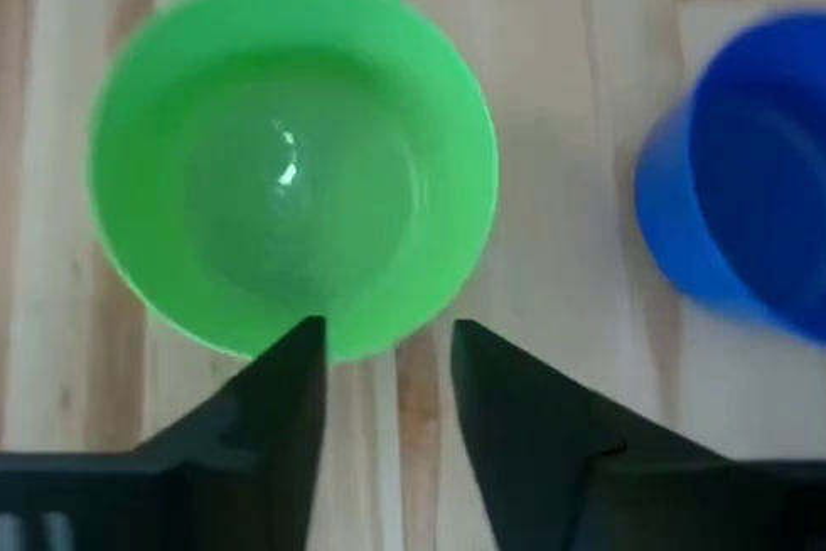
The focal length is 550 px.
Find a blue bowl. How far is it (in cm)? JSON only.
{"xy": [759, 174], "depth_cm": 21.9}
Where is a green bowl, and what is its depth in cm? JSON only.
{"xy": [295, 162], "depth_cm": 19.4}
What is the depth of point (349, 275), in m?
0.19
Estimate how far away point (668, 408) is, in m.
0.20
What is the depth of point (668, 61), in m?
0.22
